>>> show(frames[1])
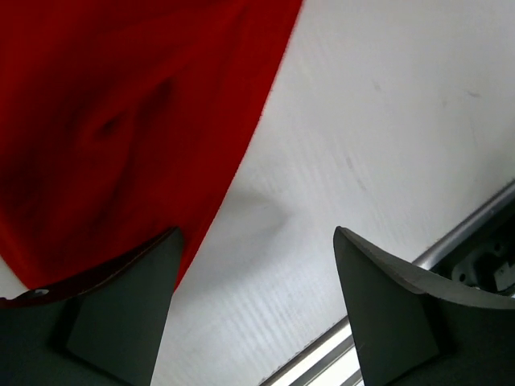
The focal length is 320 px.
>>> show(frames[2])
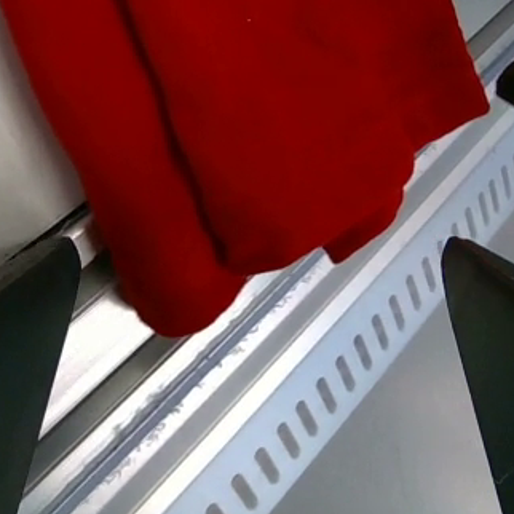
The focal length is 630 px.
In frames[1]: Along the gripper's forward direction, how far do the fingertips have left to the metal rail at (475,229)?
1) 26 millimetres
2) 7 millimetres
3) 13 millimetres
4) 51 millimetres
4) 51 millimetres
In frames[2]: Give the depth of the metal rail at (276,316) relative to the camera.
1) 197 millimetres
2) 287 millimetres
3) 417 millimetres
1) 197 millimetres
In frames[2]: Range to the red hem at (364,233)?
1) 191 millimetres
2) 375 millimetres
1) 191 millimetres
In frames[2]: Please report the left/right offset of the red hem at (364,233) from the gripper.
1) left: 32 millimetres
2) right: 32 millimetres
2) right: 32 millimetres
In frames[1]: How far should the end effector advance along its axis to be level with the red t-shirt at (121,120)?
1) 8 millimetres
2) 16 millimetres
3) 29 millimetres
3) 29 millimetres
